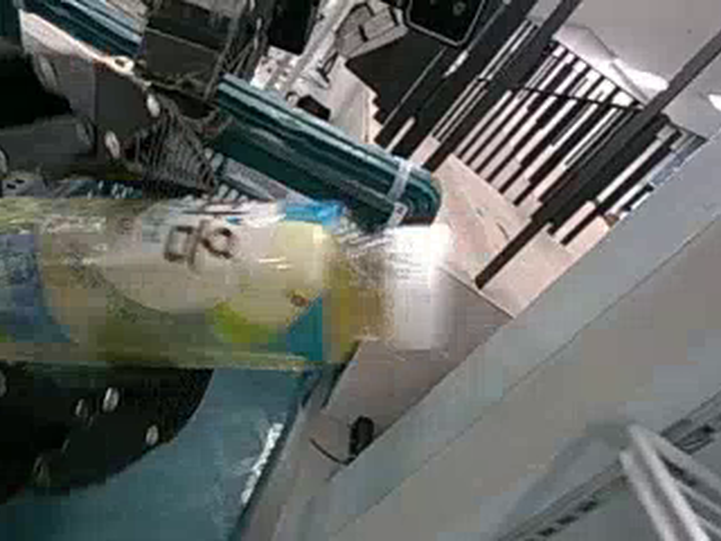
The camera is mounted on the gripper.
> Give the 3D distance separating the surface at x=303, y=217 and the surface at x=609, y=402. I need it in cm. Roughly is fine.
17
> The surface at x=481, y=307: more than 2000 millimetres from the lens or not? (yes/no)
No.
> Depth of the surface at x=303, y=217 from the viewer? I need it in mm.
145
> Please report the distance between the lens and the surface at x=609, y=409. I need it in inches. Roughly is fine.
9
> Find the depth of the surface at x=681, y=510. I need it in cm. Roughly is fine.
17
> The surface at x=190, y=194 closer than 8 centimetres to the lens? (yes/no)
No.
